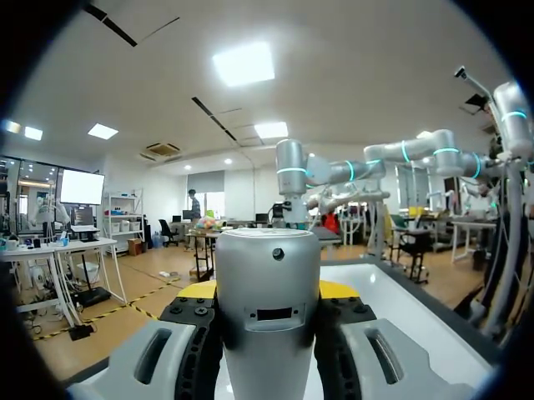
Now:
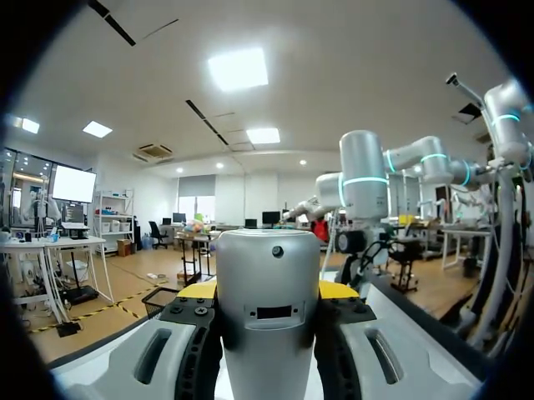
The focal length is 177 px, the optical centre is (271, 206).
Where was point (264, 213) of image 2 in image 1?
[274, 208]
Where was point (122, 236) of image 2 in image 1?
[132, 235]
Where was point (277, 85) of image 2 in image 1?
[283, 79]
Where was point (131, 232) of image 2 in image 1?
[141, 231]
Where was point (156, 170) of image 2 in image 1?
[164, 168]
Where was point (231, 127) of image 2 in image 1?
[239, 122]
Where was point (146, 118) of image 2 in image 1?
[152, 118]
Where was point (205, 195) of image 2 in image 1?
[215, 191]
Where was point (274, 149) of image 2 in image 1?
[282, 143]
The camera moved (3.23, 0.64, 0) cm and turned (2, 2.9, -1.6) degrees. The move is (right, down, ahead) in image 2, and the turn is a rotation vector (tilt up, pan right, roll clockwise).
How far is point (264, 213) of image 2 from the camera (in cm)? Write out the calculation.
Same point in image 1: (274, 208)
Lens distortion: small
Corrected for the turn = (274, 208) rotated by (-2, -2.9, 1.6) degrees = (265, 214)
Parallax in x = 265 - 264 = 1 px, too small to triangulate
Depth ≈ 463.1 cm
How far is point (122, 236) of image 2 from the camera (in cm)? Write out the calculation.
Same point in image 1: (132, 235)
Lens distortion: too large to triangulate
Depth ≈ 334.7 cm
